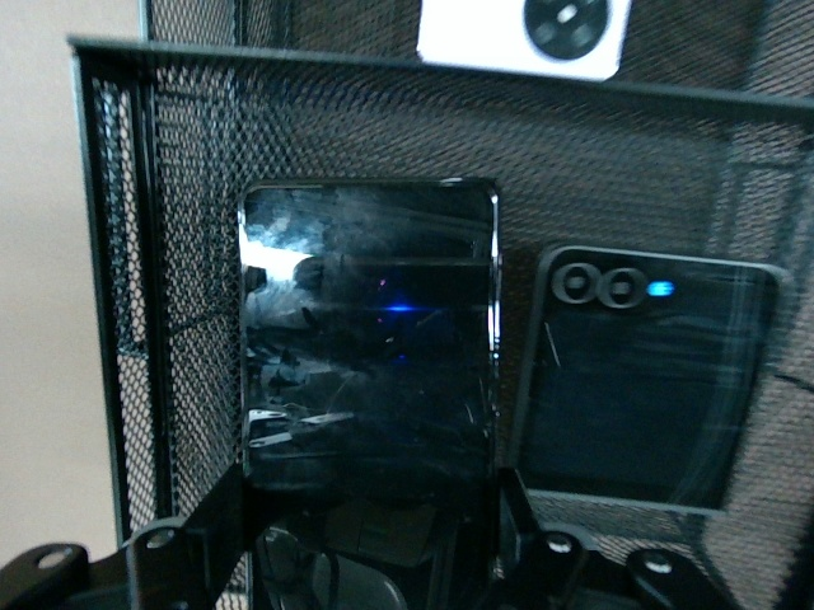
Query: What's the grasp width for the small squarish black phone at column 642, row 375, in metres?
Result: 0.069m.
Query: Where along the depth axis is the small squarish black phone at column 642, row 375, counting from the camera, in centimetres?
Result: 14.9cm.
